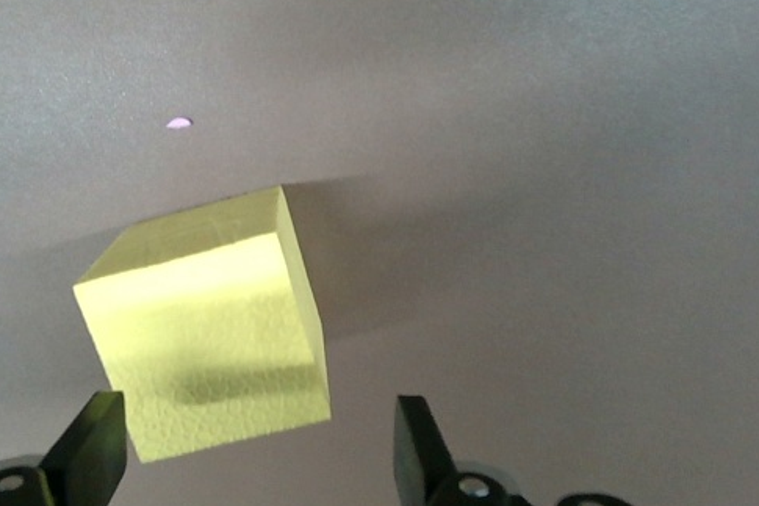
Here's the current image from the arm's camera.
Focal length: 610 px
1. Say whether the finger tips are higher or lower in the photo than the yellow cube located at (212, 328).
lower
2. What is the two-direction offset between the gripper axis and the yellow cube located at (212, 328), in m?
left: 0.014m, up: 0.027m
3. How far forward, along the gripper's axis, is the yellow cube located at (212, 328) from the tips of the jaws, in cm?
1.1cm
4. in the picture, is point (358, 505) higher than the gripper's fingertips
no
